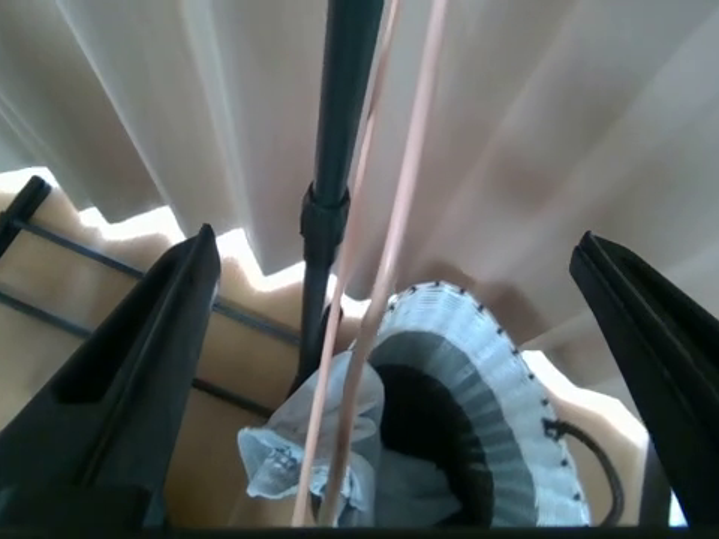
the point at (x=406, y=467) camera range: 929 millimeters
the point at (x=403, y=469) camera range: 927 millimeters
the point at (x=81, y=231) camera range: 1016 millimeters
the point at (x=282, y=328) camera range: 1005 millimeters
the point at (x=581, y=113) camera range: 465 millimeters
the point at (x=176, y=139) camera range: 689 millimeters
